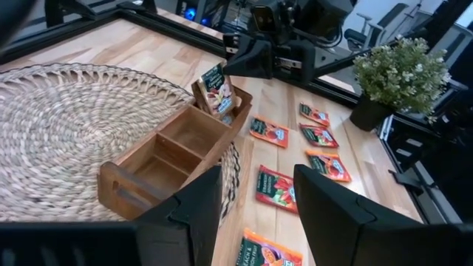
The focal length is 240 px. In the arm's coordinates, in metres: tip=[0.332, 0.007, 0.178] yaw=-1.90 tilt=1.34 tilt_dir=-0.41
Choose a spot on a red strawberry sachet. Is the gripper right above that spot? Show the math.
Red strawberry sachet: at (275, 184)
Going straight down, the gripper lands: below the picture
Gap right in the picture ~ 0.101 m
Gap up in the picture ~ 0.173 m
Picture right, in the arm's axes = (cos(yaw), sin(yaw)) = (cos(-1.90), sin(-1.90)) = (-0.323, -0.946)
Picture up, in the arm's axes = (-sin(yaw), cos(yaw)) = (0.946, -0.323)
Move = gap right * picture right + gap up * picture up = 0.101 * (-0.323, -0.946) + 0.173 * (0.946, -0.323) = (0.131, -0.151) m
Target = tip + move = (0.332, 0.007) + (0.131, -0.151) = (0.463, -0.144) m
Length of the move = sqrt(0.131**2 + (-0.151)**2) = 0.200 m
Lined up (within 0.02 m)? 0.200 >= 0.02, so no
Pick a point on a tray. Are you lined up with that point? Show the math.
Tray: at (181, 148)
Going straight down, the gripper lands: below the picture
Gap right in the picture ~ -0.041 m
Gap up in the picture ~ 0.142 m
Picture right, in the arm's axes = (cos(yaw), sin(yaw)) = (cos(-1.90), sin(-1.90)) = (-0.323, -0.946)
Picture up, in the arm's axes = (-sin(yaw), cos(yaw)) = (0.946, -0.323)
Move = gap right * picture right + gap up * picture up = -0.041 * (-0.323, -0.946) + 0.142 * (0.946, -0.323) = (0.148, -0.007) m
Target = tip + move = (0.332, 0.007) + (0.148, -0.007) = (0.480, 0.000) m
Length of the move = sqrt(0.148**2 + (-0.007)**2) = 0.148 m
Lined up (within 0.02 m)? 0.148 >= 0.02, so no
